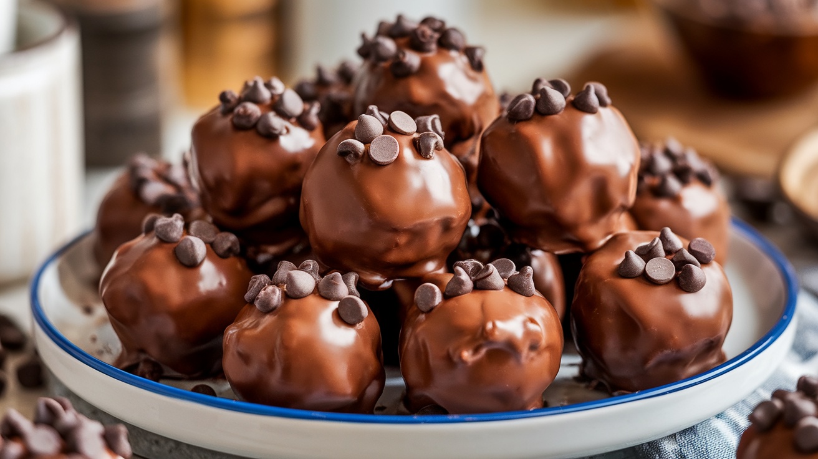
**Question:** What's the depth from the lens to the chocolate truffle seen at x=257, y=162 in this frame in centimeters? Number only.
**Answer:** 33.0

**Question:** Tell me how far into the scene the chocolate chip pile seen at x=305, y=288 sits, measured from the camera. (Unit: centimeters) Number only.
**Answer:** 30.5

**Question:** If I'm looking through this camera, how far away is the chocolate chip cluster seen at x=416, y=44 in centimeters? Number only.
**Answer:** 34.4

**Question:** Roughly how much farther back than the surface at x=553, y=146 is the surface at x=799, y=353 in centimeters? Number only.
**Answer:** 7.8

